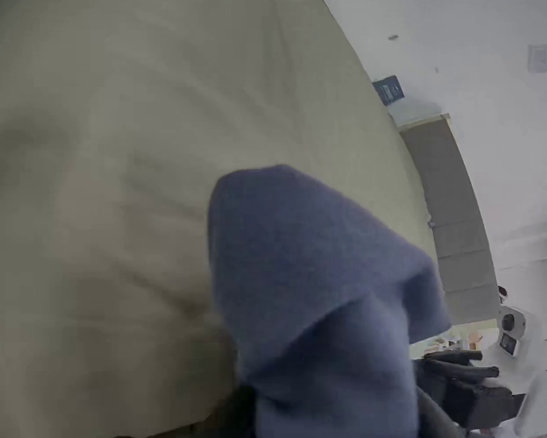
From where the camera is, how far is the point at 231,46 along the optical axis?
16.3cm

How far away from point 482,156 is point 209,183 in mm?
2232

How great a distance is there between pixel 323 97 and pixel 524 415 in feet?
1.264

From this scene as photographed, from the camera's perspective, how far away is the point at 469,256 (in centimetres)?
89.2

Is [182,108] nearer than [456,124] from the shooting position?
Yes

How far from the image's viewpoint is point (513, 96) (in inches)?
36.51

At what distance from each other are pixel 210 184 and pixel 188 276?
4.7 centimetres

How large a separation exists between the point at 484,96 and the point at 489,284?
110.1 centimetres

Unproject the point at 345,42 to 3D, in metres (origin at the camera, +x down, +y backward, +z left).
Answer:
(-0.607, -0.706, -0.200)

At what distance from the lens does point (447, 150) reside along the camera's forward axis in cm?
110.6

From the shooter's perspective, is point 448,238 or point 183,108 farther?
point 448,238

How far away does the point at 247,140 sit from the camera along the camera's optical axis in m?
0.158

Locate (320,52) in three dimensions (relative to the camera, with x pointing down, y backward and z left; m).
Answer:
(-0.273, -0.354, -0.058)

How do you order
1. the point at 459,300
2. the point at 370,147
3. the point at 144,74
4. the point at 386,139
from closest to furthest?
1. the point at 144,74
2. the point at 370,147
3. the point at 386,139
4. the point at 459,300

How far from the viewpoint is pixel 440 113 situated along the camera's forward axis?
1.221 m

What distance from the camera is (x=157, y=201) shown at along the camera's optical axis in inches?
3.98

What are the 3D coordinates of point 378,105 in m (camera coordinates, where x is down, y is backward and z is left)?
(-0.460, -0.876, -0.384)

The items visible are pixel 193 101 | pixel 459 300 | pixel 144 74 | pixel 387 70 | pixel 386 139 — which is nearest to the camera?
pixel 144 74

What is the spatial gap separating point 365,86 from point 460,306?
3.247 feet

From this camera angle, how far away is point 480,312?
782mm

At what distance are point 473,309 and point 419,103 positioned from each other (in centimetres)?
115.3

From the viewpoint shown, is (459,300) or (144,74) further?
(459,300)

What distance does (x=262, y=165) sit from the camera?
0.163 m
